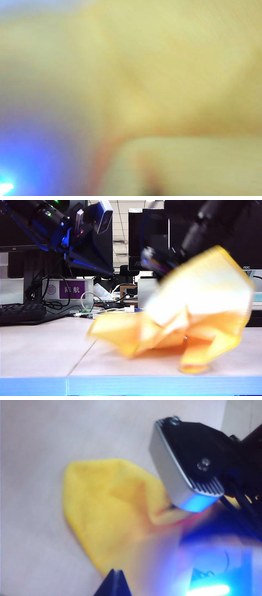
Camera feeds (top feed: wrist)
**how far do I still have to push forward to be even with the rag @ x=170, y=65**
~2.7 inches

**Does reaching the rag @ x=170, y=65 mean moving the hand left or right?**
right

